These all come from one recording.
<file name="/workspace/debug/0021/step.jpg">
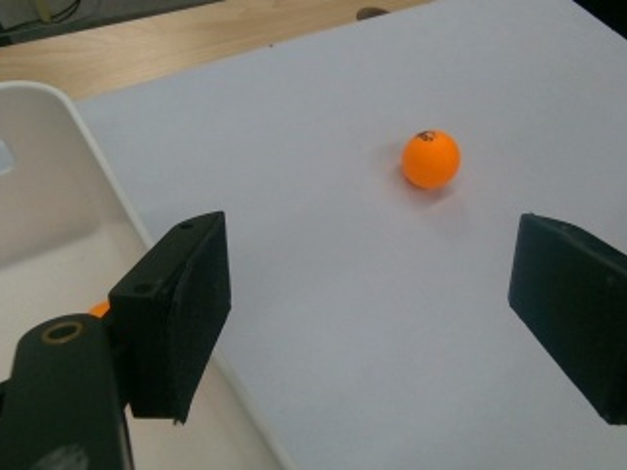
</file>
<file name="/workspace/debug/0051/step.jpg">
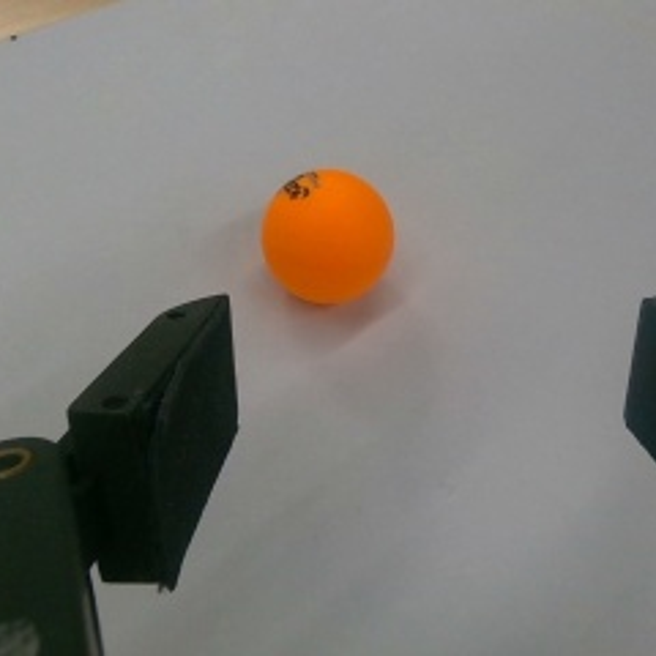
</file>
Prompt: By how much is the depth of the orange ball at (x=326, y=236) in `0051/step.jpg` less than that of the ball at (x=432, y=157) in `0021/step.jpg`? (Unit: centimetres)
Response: 12

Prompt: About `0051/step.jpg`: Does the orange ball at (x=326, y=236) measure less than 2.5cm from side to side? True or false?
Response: false

